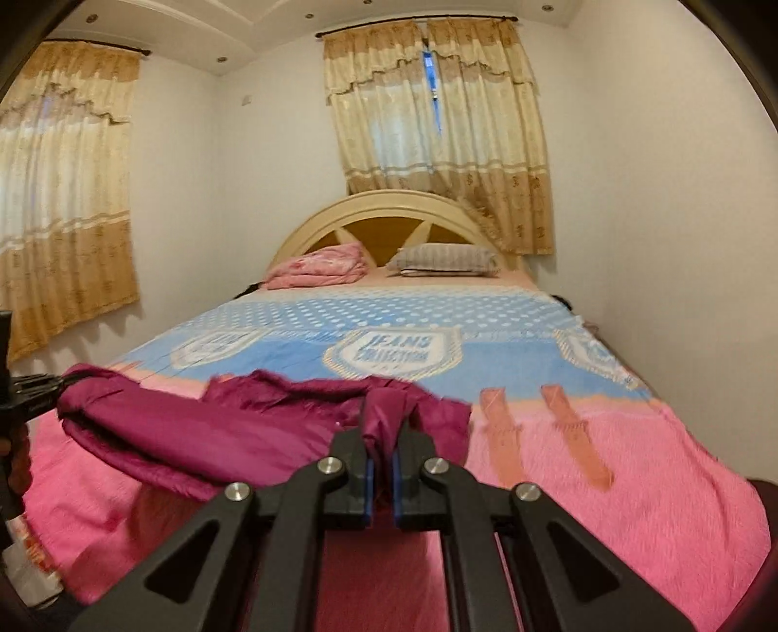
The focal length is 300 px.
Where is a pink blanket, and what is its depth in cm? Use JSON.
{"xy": [333, 264], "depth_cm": 165.4}
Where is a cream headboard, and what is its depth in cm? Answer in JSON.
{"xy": [387, 220], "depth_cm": 188.4}
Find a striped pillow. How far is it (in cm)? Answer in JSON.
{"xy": [455, 259], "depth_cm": 157.6}
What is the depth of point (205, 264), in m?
2.13
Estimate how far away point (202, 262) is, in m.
2.08
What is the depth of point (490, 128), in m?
1.48
